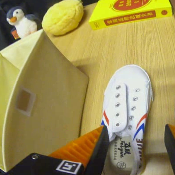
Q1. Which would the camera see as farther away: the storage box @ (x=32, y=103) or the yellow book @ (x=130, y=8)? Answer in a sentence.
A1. It would be the yellow book.

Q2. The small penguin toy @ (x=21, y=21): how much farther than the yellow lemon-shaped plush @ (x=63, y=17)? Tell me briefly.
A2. 13.6 cm, approximately.

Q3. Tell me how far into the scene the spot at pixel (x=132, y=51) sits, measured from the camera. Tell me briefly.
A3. About 32.3 cm from the camera.

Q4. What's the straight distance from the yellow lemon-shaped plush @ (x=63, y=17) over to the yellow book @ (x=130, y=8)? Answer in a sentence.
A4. My estimate is 22.9 cm.

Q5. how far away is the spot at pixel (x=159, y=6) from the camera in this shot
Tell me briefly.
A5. Roughly 30.9 cm.

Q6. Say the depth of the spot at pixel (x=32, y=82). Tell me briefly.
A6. Approximately 20.7 cm.

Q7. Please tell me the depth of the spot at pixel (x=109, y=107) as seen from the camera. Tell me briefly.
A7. Estimated at 22.1 cm.

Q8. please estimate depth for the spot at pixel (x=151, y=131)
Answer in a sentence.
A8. The depth is 21.6 cm.

